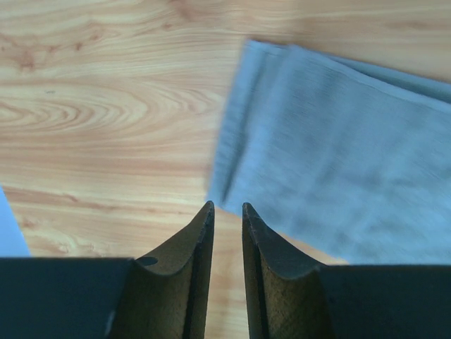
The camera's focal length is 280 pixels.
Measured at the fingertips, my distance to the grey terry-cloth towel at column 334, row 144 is one hundred thirty-nine millimetres.
